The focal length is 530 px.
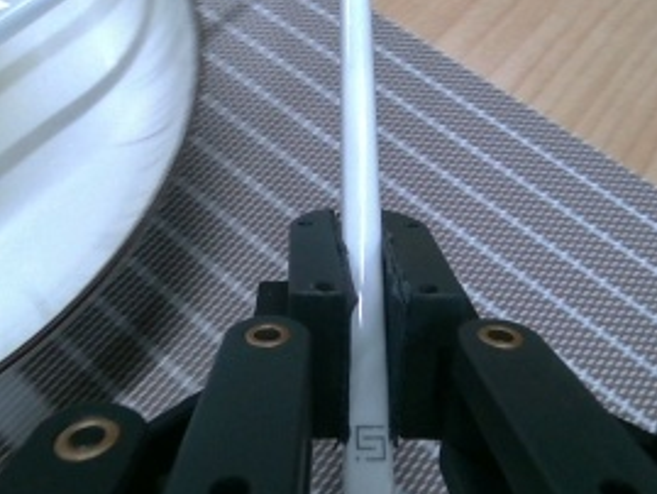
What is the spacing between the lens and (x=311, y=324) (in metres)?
0.082

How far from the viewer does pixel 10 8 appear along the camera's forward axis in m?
0.155

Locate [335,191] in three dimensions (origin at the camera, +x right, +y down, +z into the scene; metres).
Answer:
(0.002, -0.015, 0.148)

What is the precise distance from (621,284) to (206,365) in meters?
0.110

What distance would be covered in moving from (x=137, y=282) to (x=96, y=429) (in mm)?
78

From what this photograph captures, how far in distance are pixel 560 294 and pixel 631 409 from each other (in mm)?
32

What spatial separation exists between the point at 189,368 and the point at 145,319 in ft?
0.056

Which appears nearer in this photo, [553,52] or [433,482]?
[433,482]

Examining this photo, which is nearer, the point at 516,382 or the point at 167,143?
the point at 516,382

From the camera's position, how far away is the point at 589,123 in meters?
0.163

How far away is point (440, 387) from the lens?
83mm

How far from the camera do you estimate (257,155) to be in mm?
152

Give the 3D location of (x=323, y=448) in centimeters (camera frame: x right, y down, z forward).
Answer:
(-0.1, 4.1, 10.6)

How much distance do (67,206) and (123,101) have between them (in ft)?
0.113

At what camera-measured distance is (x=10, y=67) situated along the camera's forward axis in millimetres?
153

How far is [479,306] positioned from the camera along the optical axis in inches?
5.35

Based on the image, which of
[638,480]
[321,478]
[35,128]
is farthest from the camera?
[35,128]

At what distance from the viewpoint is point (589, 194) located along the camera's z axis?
15.2cm

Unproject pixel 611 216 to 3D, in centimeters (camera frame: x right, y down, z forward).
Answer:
(7.9, -0.8, 14.9)

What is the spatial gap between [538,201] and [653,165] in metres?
0.039

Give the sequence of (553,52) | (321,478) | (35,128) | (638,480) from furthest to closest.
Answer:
(553,52)
(35,128)
(321,478)
(638,480)

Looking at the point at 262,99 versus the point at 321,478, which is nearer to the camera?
the point at 321,478

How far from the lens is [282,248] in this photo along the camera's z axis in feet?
0.461
